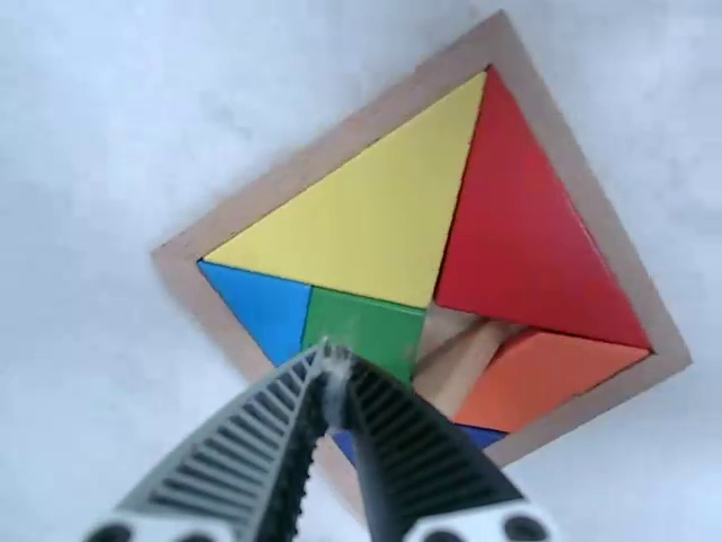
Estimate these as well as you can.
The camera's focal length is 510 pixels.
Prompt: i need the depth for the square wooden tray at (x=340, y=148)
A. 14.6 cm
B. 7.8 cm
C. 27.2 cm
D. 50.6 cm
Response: A. 14.6 cm

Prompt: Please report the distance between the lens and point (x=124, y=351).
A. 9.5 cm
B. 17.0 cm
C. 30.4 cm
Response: B. 17.0 cm

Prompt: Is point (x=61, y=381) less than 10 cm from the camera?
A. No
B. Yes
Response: A. No

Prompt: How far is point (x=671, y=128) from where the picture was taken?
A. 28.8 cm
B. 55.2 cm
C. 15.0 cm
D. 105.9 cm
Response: C. 15.0 cm

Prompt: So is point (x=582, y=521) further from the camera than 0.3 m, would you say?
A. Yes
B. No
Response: B. No

